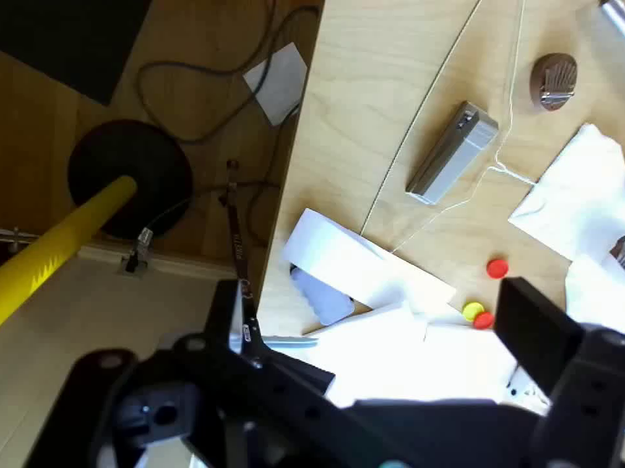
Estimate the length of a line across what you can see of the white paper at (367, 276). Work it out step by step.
Physical span: about 8.4 cm
Edge pixels: (355, 299), (383, 249)
Span in pixels = sqrt((383 - 355)^2 + (299 - 249)^2) = 57 px
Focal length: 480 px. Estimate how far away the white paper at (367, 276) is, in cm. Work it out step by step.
Depth = focal length * physical span / span in pixels = 480 * 8.4 / 57 = 70.7 cm
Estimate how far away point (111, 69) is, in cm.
121.1
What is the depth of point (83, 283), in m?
1.287
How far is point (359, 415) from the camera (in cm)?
8.2
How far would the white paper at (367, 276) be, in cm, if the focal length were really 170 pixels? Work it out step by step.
Depth = focal length * physical span / span in pixels = 170 * 8.4 / 57 = 25.1 cm
